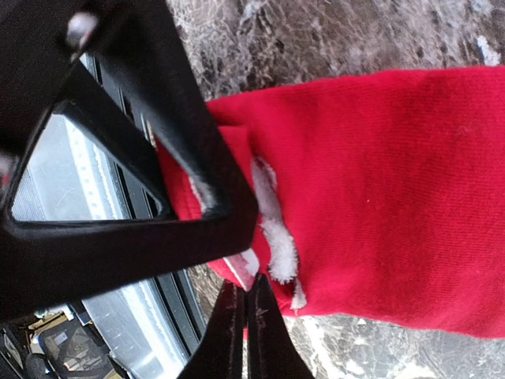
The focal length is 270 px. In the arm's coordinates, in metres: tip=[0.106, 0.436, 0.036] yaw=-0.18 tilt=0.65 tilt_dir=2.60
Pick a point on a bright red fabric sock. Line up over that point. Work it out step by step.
Bright red fabric sock: at (387, 161)
Spot straight below the gripper: (285, 250)
Error right in the picture ~ 0.031 m
Error up in the picture ~ 0.041 m
Picture right, in the arm's axes = (cos(yaw), sin(yaw)) = (cos(-0.18), sin(-0.18)) = (0.984, -0.179)
Picture up, in the arm's axes = (-sin(yaw), cos(yaw)) = (0.179, 0.984)
Move = error right * picture right + error up * picture up = 0.031 * (0.984, -0.179) + 0.041 * (0.179, 0.984) = (0.038, 0.035) m
New position = tip + move = (0.106, 0.436) + (0.038, 0.035) = (0.144, 0.471) m
Length of the move = sqrt(0.038**2 + 0.035**2) = 0.052 m
Lined up before the move (within 0.02 m)? 0.052 >= 0.02, so no
